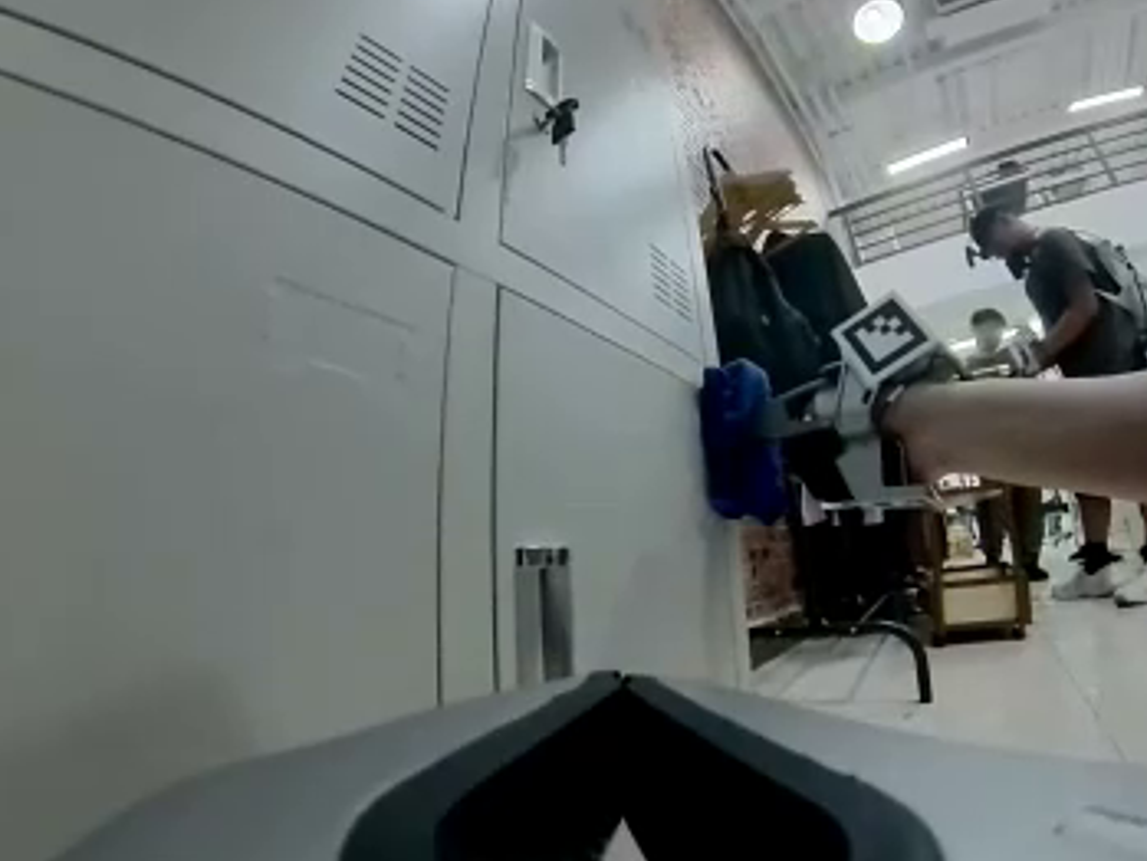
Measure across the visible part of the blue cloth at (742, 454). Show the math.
Actual span ~ 14.1 cm
Endpoints: (733, 363), (749, 517)
Span in pixels = sqrt((749 - 733)**2 + (517 - 363)**2) = 155 px
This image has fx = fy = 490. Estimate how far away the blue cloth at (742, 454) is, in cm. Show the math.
Depth = focal length * actual span / span in pixels = 490 * 14.1 / 155 = 44.6 cm
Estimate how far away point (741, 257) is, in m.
1.17
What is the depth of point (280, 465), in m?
0.16
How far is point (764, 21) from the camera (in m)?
3.65
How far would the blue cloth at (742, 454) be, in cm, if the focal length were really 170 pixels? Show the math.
Depth = focal length * actual span / span in pixels = 170 * 14.1 / 155 = 15.5 cm
